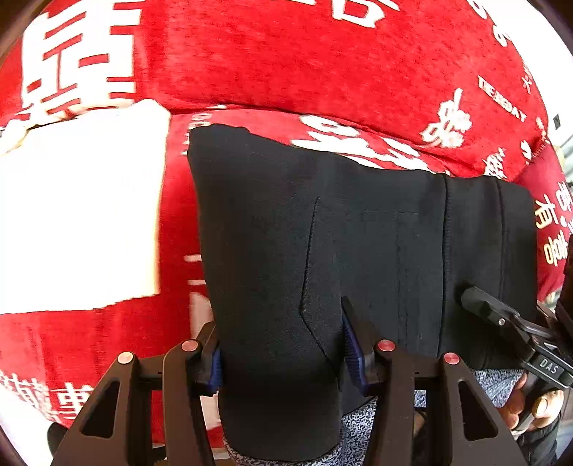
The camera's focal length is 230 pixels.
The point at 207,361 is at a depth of 7 centimetres.
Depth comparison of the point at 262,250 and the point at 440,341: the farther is the point at 440,341.
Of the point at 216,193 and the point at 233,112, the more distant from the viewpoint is the point at 233,112.
